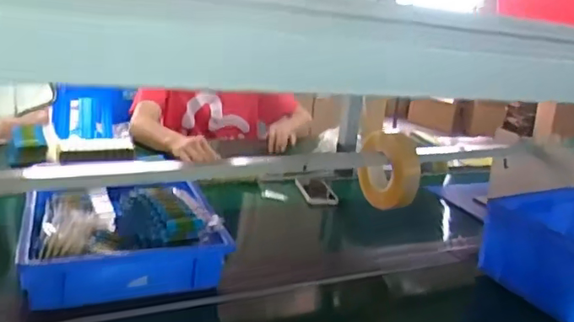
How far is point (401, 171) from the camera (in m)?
1.067
